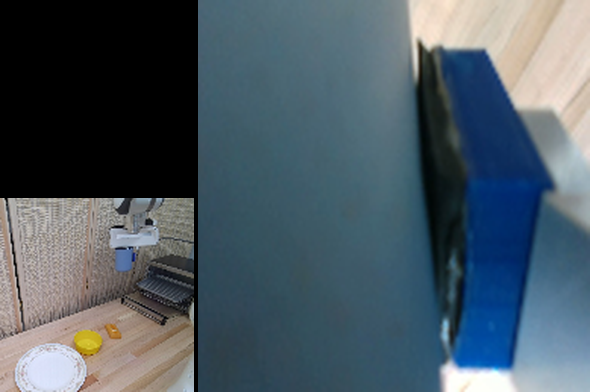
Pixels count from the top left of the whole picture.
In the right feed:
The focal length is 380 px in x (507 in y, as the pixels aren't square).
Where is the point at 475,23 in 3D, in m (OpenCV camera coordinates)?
(0.079, -0.127, 0.375)

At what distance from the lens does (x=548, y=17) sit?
383mm

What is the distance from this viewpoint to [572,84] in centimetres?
42.1

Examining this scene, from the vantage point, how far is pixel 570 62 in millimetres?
409

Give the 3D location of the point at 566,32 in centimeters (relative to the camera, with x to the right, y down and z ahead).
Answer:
(17.7, -12.6, 39.3)

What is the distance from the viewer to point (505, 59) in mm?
397

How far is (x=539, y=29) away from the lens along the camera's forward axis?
1.272 ft

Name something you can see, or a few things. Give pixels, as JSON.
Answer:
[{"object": "blue cup", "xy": [291, 200]}]

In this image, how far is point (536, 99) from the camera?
0.424 metres

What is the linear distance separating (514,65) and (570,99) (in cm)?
7.9

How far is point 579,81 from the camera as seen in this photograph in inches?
16.57

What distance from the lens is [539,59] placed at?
0.403 metres

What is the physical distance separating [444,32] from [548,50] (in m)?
0.115

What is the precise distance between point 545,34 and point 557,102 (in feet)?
0.215
